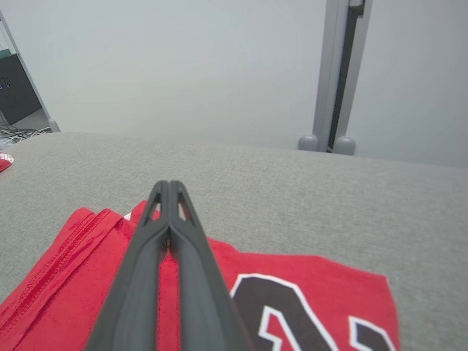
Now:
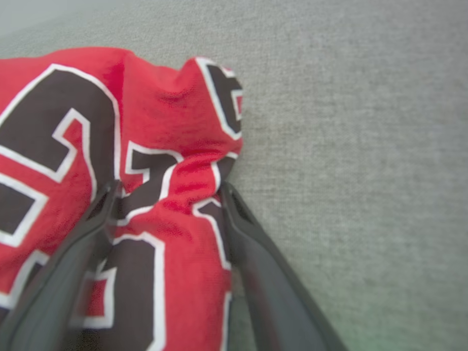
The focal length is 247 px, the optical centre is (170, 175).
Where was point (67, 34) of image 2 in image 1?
[169, 171]
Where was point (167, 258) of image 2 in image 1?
out of view
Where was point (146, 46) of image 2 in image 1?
[244, 220]
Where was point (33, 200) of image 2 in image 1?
out of view
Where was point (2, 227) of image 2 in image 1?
out of view
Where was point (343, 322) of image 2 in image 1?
out of view
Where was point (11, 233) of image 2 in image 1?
out of view
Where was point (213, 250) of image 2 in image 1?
out of view
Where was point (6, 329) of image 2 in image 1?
on the gripper
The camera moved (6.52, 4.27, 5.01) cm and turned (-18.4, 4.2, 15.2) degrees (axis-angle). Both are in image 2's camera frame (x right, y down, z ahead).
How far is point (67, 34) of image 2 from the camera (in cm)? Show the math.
In image 1: (169, 171)
Lens distortion: small
With the camera's turn undone = (169, 171) rotated by (18.4, -4.2, -15.2) degrees = (138, 92)
Parallax in x = 138 - 67 = 71 px
Pixels from centre = 138 - 170 = -32 px
Depth = (focal length * move right - pixels from centre * move ahead) / parallax = (247 * 6.52 - (-32) * 5.01) / 71 = (1610.44 - (-160.32)) / 71 = 1770.76 / 71 = 24.9 cm
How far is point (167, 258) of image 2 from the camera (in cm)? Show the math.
In image 1: out of view, so can't triangulate
Depth by eye: about 7.3 cm
